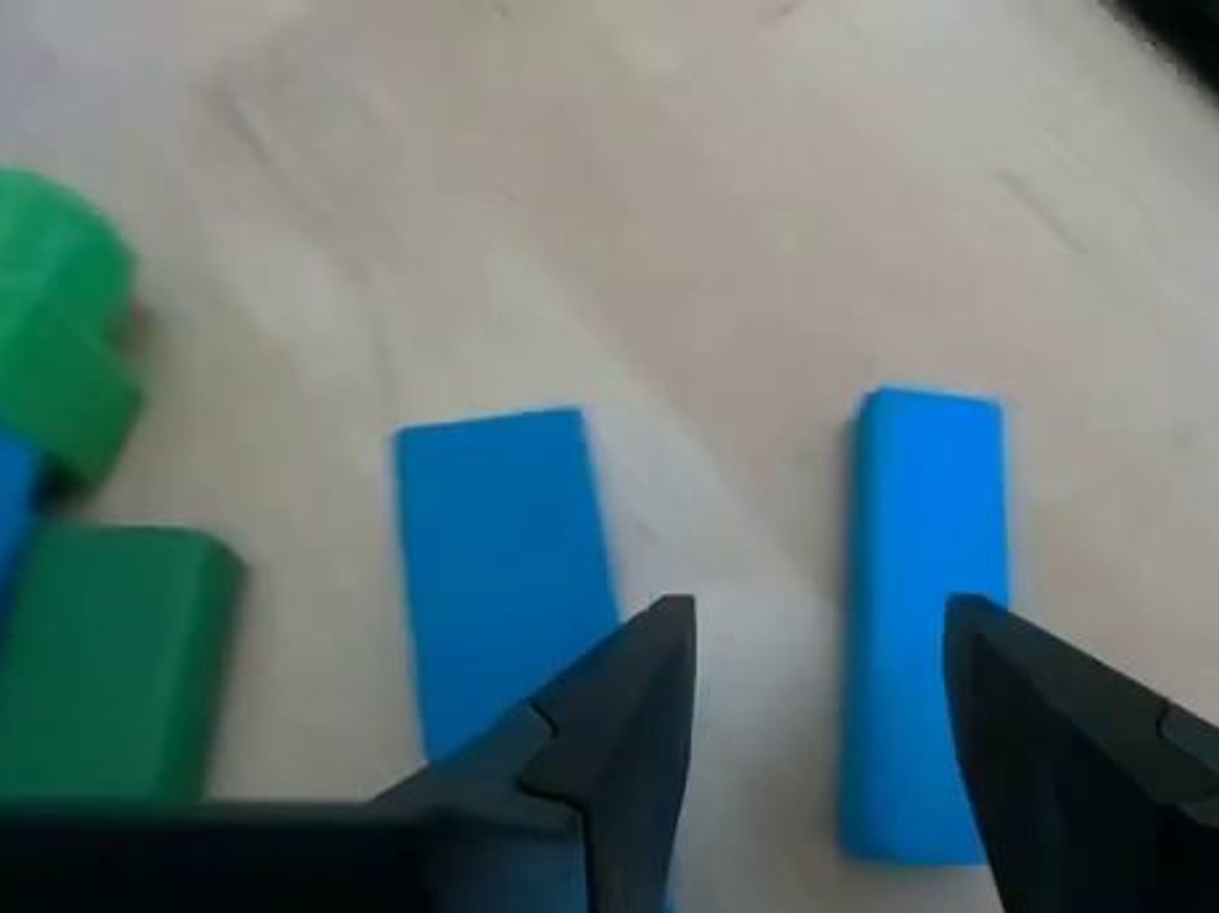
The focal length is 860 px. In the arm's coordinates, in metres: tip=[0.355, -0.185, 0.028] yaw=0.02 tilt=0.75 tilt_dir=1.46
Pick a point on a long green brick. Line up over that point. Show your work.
Long green brick: pixel (96, 703)
Going straight down, the gripper lands at: (779, 673)
Error right in the image: about -0.093 m
Error up in the image: about -0.009 m
Image right, in the arm's axes = (cos(yaw), sin(yaw)) = (cos(0.02), sin(0.02)) = (1.000, 0.020)
Image up, in the arm's axes = (-sin(yaw), cos(yaw)) = (-0.020, 1.000)
Move = error right * image right + error up * image up = -0.093 * (1.000, 0.020) + (-0.009) * (-0.020, 1.000) = (-0.093, -0.011) m
Goal = tip + move = (0.355, -0.185) + (-0.093, -0.011) = (0.262, -0.196) m
Length of the move = sqrt((-0.093)^2 + (-0.011)^2) = 0.094 m
Lined up before the move (within 0.02 m)? 0.094 >= 0.02, so no
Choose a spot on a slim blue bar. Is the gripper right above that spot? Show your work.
Slim blue bar: pixel (930, 536)
Going straight down, the gripper lands at: (779, 673)
Error right in the image: about 0.023 m
Error up in the image: about 0.022 m
Image right, in the arm's axes = (cos(yaw), sin(yaw)) = (cos(0.02), sin(0.02)) = (1.000, 0.020)
Image up, in the arm's axes = (-sin(yaw), cos(yaw)) = (-0.020, 1.000)
Move = error right * image right + error up * image up = 0.023 * (1.000, 0.020) + 0.022 * (-0.020, 1.000) = (0.023, 0.022) m
Goal = tip + move = (0.355, -0.185) + (0.023, 0.022) = (0.378, -0.163) m
Length of the move = sqrt(0.023^2 + 0.022^2) = 0.032 m
Lined up (within 0.02 m)? 0.032 >= 0.02, so no
